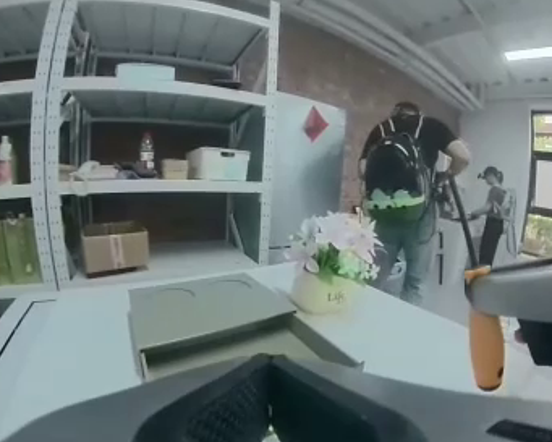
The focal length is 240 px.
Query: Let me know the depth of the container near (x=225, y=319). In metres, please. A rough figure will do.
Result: 0.3 m
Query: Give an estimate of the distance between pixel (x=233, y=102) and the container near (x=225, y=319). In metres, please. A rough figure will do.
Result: 1.1 m
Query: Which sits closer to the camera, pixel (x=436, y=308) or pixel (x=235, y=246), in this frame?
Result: Pixel (x=235, y=246)
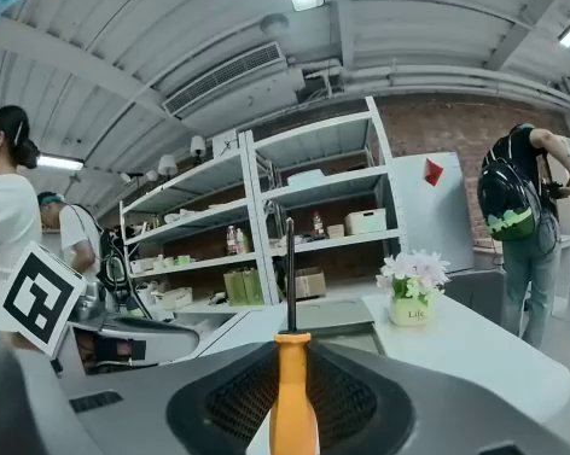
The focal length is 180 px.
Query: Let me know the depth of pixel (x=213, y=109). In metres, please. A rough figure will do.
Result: 1.7 m
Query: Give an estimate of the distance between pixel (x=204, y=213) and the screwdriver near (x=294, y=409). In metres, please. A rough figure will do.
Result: 1.6 m
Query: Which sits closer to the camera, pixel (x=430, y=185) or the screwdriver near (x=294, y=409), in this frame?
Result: The screwdriver near (x=294, y=409)
